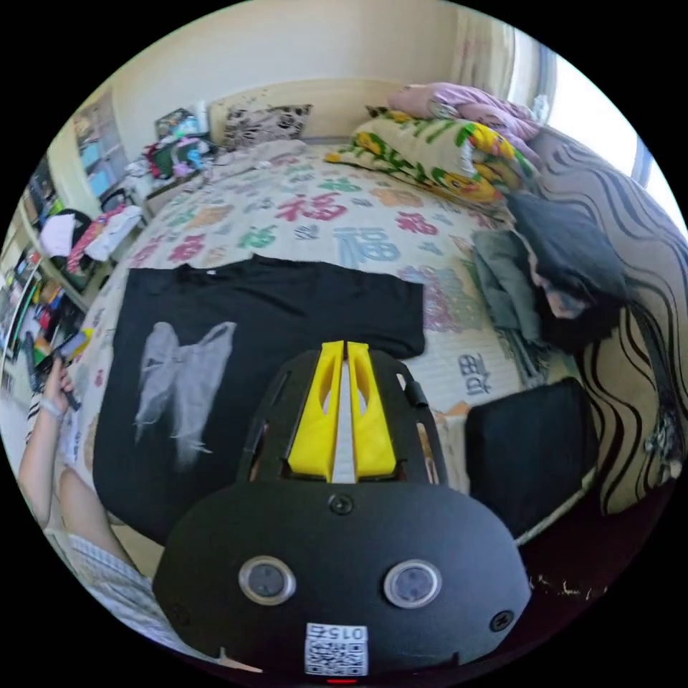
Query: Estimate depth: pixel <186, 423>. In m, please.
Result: About 0.223 m from the camera.
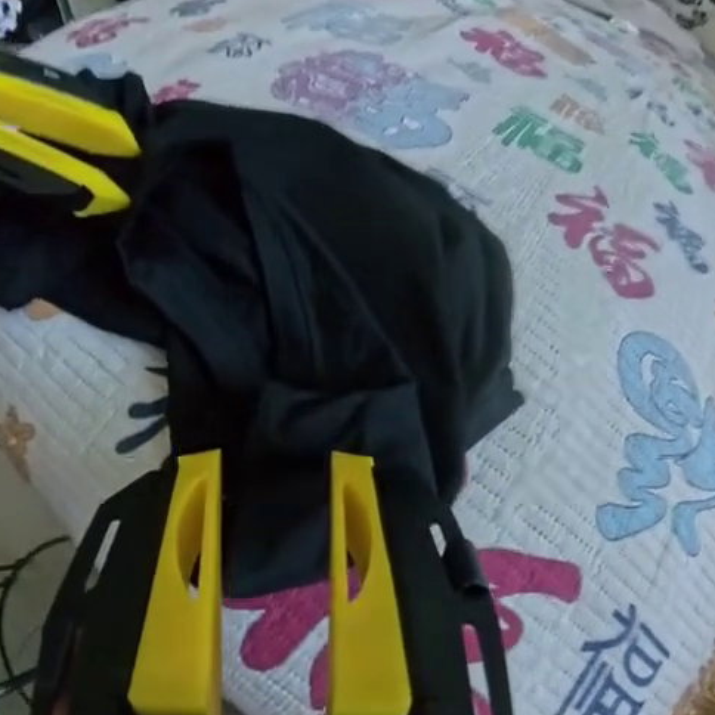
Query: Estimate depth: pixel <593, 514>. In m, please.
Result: About 0.207 m from the camera.
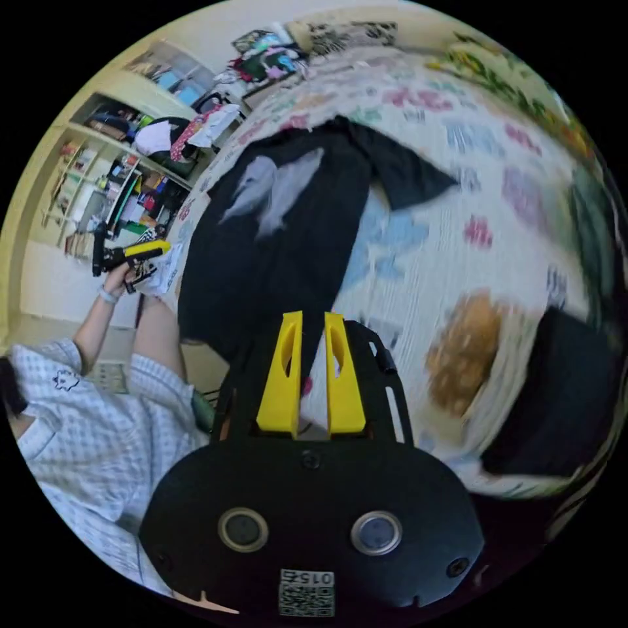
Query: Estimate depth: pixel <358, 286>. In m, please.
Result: About 0.226 m from the camera.
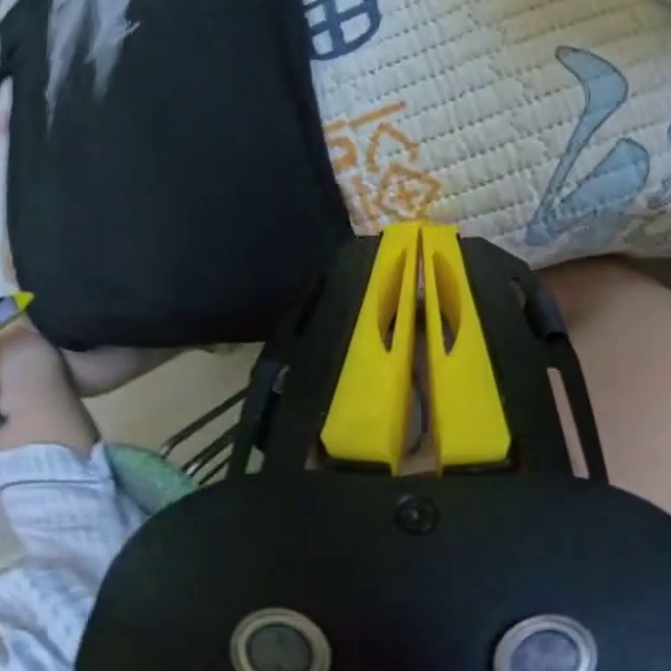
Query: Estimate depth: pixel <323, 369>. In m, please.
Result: About 0.079 m from the camera.
